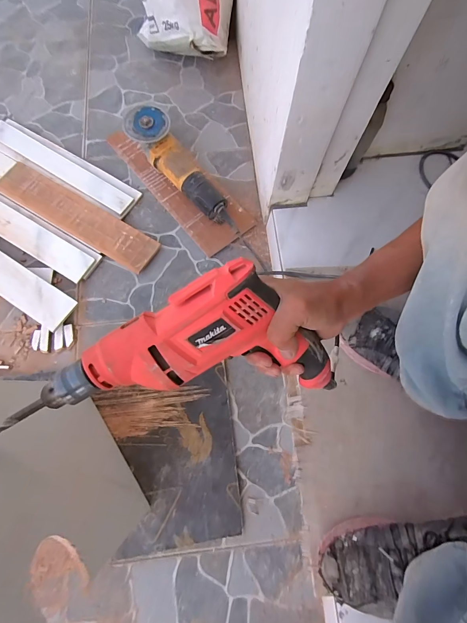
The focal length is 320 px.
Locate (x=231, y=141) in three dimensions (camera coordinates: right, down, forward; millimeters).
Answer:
(-4, -413, 758)

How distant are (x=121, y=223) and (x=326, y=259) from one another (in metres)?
0.431

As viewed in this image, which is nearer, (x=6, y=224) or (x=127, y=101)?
(x=6, y=224)

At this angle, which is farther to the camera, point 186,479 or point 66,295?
point 66,295

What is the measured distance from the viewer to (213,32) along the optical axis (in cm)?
72.0

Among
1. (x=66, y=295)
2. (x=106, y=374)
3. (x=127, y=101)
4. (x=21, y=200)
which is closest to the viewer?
(x=106, y=374)

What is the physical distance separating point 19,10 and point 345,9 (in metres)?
1.067

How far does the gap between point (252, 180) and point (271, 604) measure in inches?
31.04

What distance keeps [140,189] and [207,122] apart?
0.812 feet

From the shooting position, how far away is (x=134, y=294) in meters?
0.648

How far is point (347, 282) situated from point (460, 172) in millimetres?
133

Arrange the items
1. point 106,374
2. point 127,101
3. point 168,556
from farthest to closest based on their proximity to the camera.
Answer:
point 127,101, point 168,556, point 106,374

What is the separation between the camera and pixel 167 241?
0.685 metres

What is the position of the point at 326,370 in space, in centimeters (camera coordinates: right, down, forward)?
(9.9, 6.2, 34.1)

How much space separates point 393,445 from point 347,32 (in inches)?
21.65

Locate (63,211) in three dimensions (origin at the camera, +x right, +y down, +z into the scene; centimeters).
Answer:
(-36.3, -21.4, 67.9)

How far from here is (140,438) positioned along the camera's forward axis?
22.60 inches

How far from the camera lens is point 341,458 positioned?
0.495 metres

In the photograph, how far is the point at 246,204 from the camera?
70.5 cm

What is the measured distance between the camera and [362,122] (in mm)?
458

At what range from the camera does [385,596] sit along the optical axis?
1.376 ft

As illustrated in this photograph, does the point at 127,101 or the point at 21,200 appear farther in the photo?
the point at 127,101

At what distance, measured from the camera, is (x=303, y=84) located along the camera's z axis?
14.89 inches
